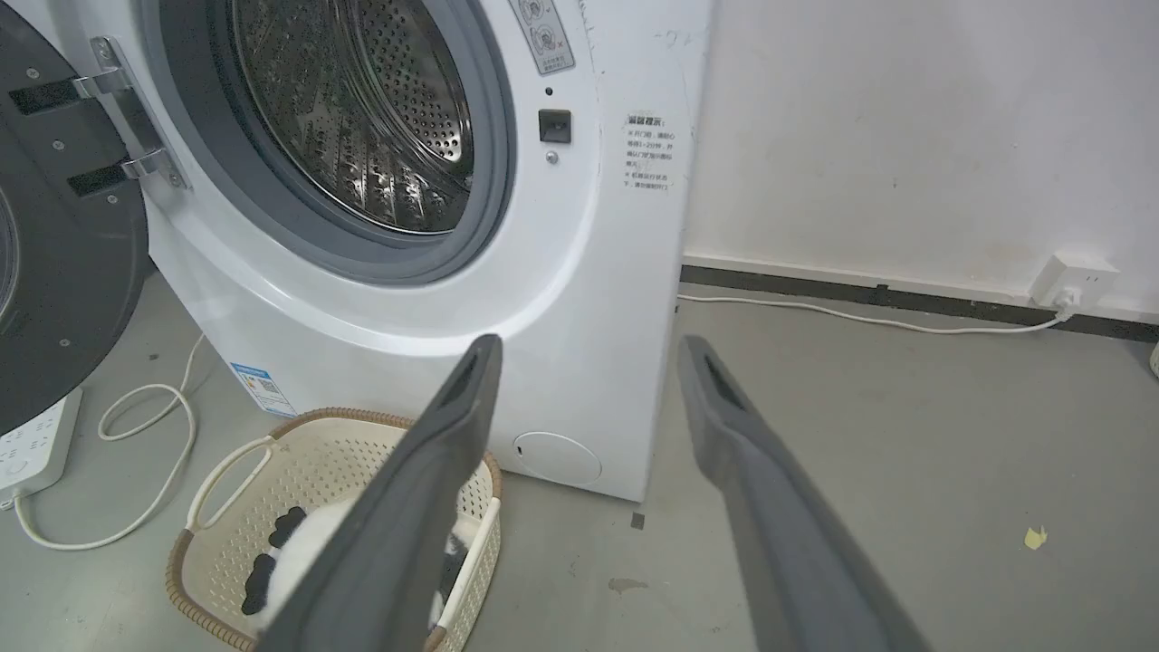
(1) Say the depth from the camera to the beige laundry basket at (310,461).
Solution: 556 millimetres or so.
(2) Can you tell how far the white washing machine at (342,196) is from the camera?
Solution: 533 millimetres, roughly.
